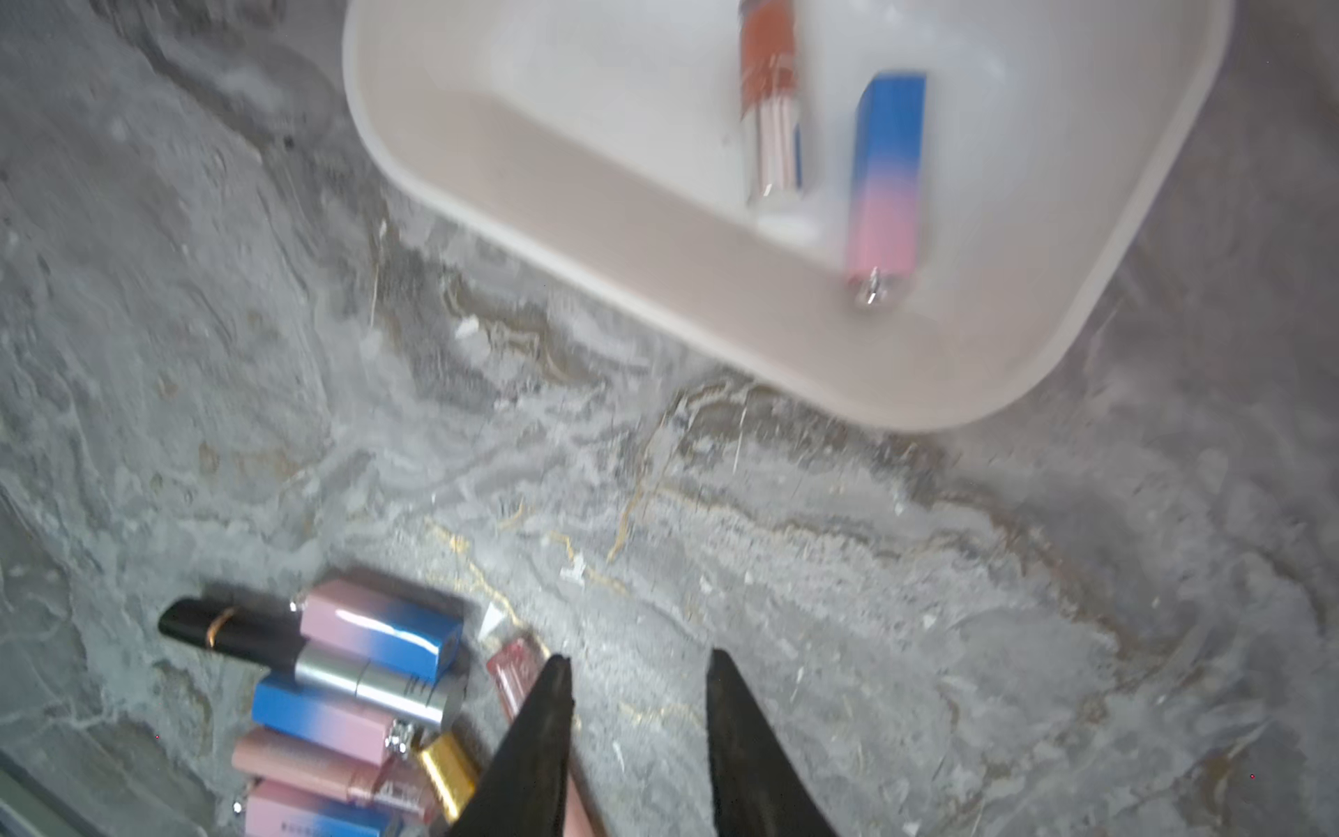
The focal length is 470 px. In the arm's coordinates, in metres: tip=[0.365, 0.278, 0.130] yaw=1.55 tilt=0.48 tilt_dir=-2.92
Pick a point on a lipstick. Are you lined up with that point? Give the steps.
Lipstick: at (216, 626)
Spot straight below the gripper: (678, 531)
Offset right in the image ≈ -0.229 m
Offset up in the image ≈ -0.051 m
Image right, in the arm's axes = (cos(yaw), sin(yaw)) = (cos(1.55), sin(1.55)) = (0.021, 1.000)
Image up, in the arm's axes = (-sin(yaw), cos(yaw)) = (-1.000, 0.021)
Move = offset right · image right + offset up · image up = -0.229 · (0.021, 1.000) + (-0.051) · (-1.000, 0.021) = (0.046, -0.230) m
Target = tip + move = (0.365, 0.278) + (0.046, -0.230) = (0.411, 0.048) m
Length of the move = √(0.046² + (-0.230)²) = 0.235 m
Lined up (within 0.02 m)? 0.235 ≥ 0.02, so no
